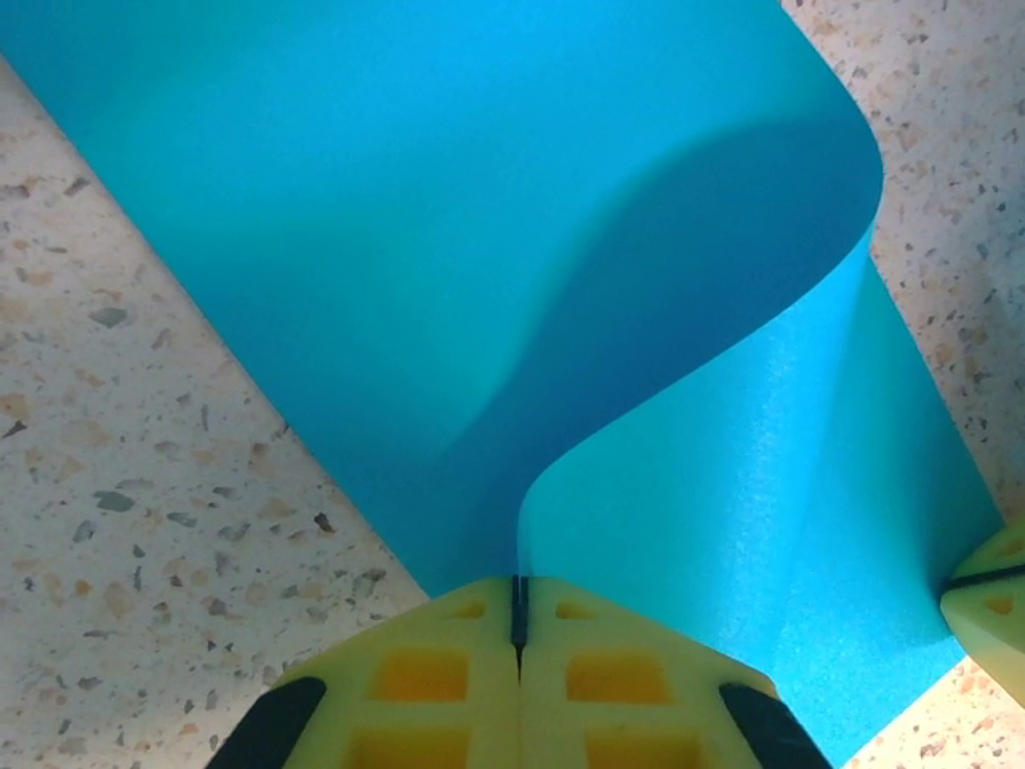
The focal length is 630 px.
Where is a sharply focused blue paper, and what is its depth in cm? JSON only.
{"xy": [535, 252], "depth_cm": 9.8}
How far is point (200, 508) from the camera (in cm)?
9.2
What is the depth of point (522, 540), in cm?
10.1
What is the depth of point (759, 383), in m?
0.103
